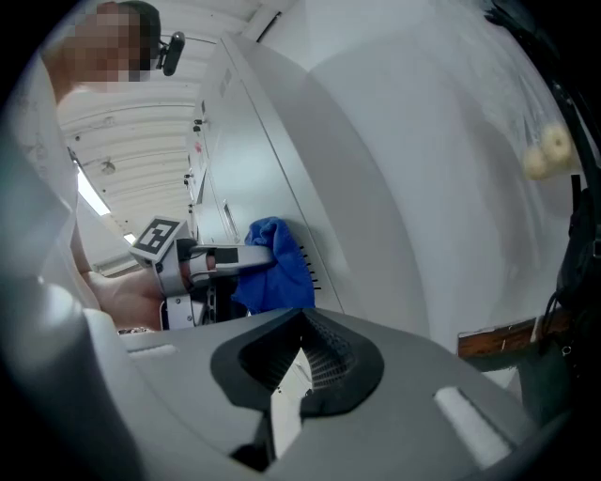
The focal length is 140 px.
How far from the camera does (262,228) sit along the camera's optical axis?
0.17 meters

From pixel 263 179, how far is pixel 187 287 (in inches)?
6.46

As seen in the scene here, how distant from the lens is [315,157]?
0.495 ft

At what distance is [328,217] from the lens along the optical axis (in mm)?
133

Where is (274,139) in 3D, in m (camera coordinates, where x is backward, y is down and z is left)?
(-0.150, -0.121, 0.033)

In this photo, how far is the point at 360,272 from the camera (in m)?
0.14

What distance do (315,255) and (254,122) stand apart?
0.21 meters

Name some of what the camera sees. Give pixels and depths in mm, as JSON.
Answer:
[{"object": "cloth", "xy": [272, 262], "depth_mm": 163}]

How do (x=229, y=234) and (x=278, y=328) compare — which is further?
(x=229, y=234)

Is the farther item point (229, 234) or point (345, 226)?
point (229, 234)

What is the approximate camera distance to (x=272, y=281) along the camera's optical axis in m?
0.16

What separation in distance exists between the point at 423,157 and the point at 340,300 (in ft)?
1.52

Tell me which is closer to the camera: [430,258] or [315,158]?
[315,158]

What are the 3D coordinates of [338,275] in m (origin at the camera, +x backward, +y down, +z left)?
(-0.143, 0.038, -0.038)

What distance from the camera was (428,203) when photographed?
32.8cm

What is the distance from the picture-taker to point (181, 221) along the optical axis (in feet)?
0.47

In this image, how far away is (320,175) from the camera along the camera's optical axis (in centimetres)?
14.5

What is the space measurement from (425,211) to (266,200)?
44.3 cm
